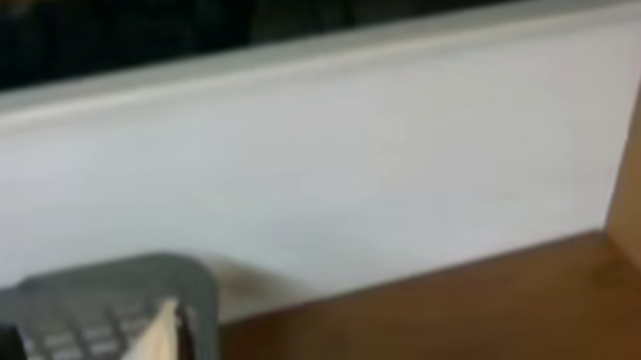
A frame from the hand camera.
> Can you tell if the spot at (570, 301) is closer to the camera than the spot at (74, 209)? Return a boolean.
false
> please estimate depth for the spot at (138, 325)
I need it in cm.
Depth: 54.9cm.
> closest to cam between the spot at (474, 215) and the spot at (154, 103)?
It looks like the spot at (154, 103) is nearer.
